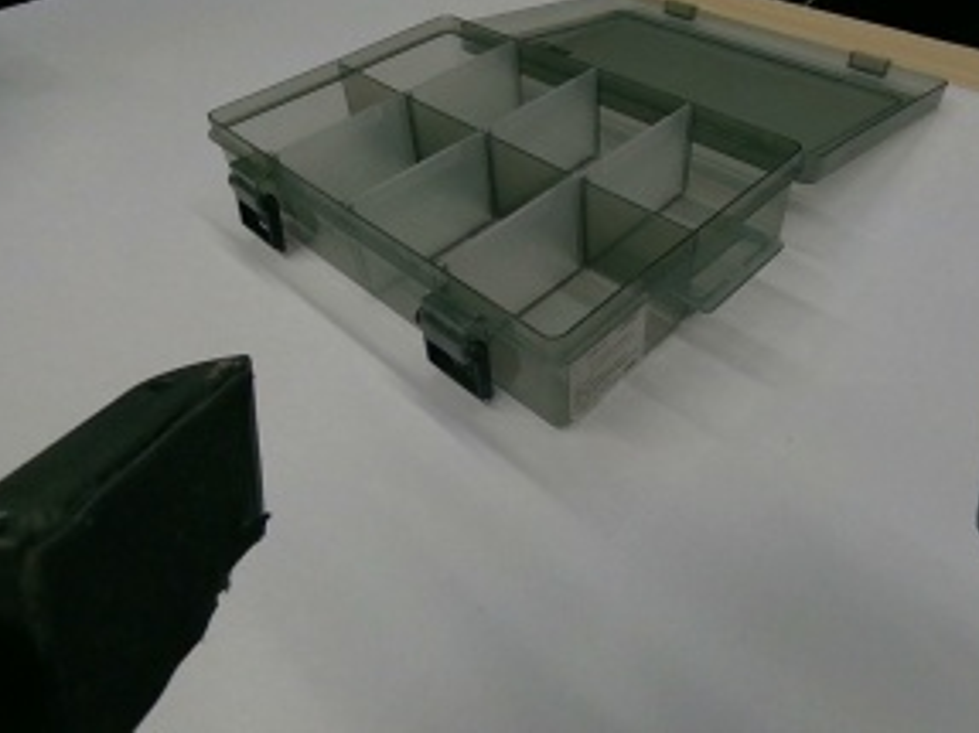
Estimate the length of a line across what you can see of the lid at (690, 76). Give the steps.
True span ~ 20.4 cm
Edge pixels: (483, 20), (891, 131)
Span in the image = sqrt((891 - 483)**2 + (131 - 20)**2) = 423 px
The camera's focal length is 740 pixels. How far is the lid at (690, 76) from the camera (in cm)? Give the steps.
Distance from the camera = focal length * true span / span in the image = 740 * 20.4 / 423 = 35.7 cm
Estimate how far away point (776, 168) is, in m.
0.250
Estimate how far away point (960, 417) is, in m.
0.221
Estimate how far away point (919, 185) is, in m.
0.307
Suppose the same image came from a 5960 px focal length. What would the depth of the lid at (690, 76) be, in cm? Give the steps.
Distance from the camera = focal length * true span / span in the image = 5960 * 20.4 / 423 = 287.4 cm
